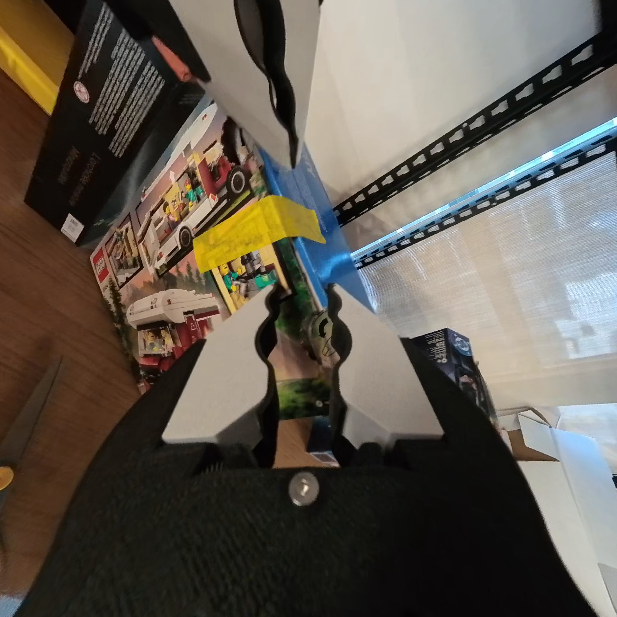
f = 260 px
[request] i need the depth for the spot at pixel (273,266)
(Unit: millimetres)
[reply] 156 millimetres or so.
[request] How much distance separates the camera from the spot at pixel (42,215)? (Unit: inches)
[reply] About 10.6 inches.
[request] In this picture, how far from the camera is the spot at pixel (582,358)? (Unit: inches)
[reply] About 25.3 inches.
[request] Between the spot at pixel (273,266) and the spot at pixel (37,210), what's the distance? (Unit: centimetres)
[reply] Close to 29.2 centimetres.
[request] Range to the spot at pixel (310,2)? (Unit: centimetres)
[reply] Roughly 10.4 centimetres from the viewpoint.
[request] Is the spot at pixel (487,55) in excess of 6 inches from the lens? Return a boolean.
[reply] true
